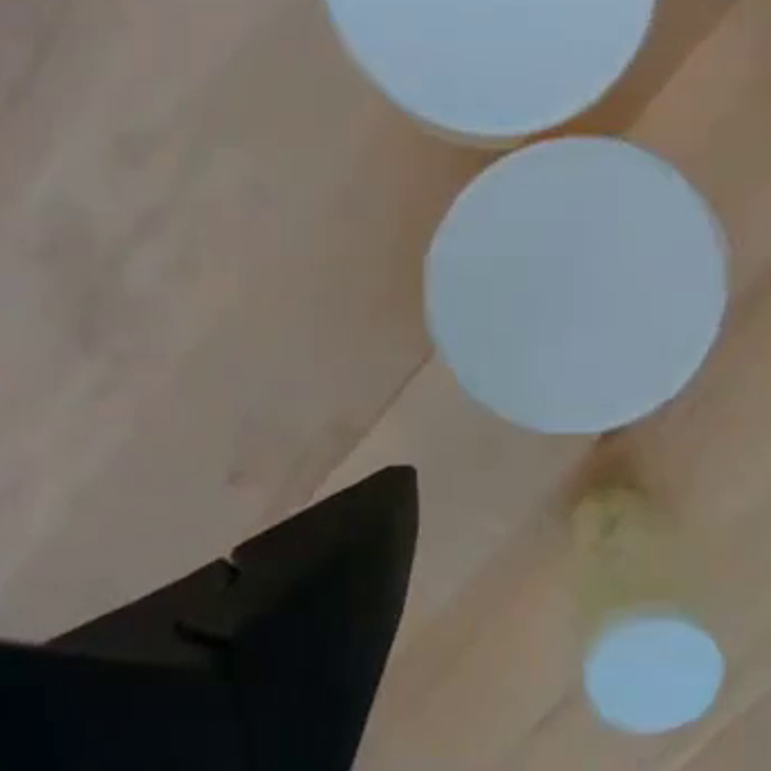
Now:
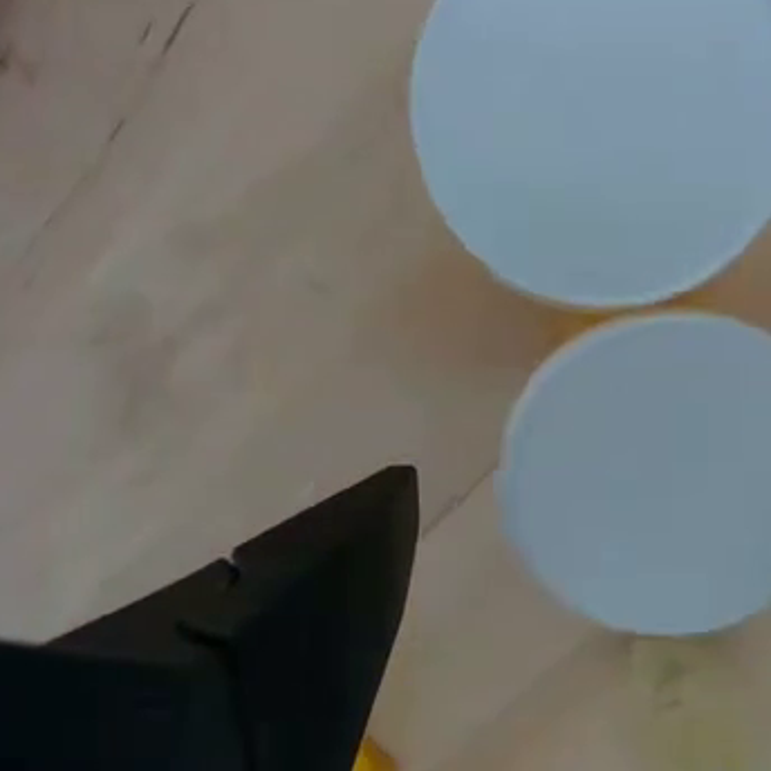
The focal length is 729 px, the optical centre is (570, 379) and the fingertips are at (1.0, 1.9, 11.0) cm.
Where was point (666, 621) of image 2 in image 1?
[584, 416]
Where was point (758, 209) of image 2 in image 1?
[628, 30]
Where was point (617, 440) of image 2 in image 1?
[531, 255]
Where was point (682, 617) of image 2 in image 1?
[597, 413]
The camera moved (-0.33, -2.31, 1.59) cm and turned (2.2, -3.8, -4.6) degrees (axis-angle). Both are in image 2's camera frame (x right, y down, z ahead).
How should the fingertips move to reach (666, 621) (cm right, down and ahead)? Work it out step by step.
Same point in image 1: (584, 416)
Lens distortion: small
Corrected for the turn = (584, 416) rotated by (-2.2, 3.8, 4.6) degrees = (628, 447)
Shift in y = 447 - 621 = -174 px
Pixels from centre = 447 - 379 = 68 px
Depth = (focal length * move down - pixels from centre * move ahead) / shift = (729 * (-2.31) - 68 * 1.59) / (-174) = (-1683.99 - 108.12) / (-174) = -1792.11 / (-174) = 10.3 cm
Right of the camera = (x - centre x) * depth / focal length = (666 - 570) * 10.3 / 729 = 1.4 cm
Down from the camera = (y - centre y) * depth / focal length = (621 - 379) * 10.3 / 729 = 3.4 cm
From the fingertips = (right, down, depth) - fingertips = (1.4, 3.4, 10.3) - (1.0, 1.9, 11.0) = (0.4, 1.5, -0.7) cm
Would closing now pinch that exact spot? maybe
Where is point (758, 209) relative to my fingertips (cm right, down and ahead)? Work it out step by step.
Same point in image 1: (628, 30)
Lens distortion: small
Corrected for the turn = (628, 30) rotated by (-2.2, 3.8, 4.6) degrees = (702, 69)
Shift in y = 69 - 209 = -140 px
Pixels from centre = 69 - 379 = -310 px
Depth = (focal length * move down - pixels from centre * move ahead) / shift = (729 * (-2.31) - (-310) * 1.59) / (-140) = (-1683.99 - (-492.9)) / (-140) = -1191.09 / (-140) = 8.5 cm
Right of the camera = (x - centre x) * depth / focal length = (758 - 570) * 8.5 / 729 = 2.2 cm
Down from the camera = (y - centre y) * depth / focal length = (209 - 379) * 8.5 / 729 = -2.0 cm
From the fingertips = (right, down, depth) - fingertips = (2.2, -2.0, 8.5) - (1.0, 1.9, 11.0) = (1.2, -3.9, -2.5) cm
Would closing now pinch that exact spot? no
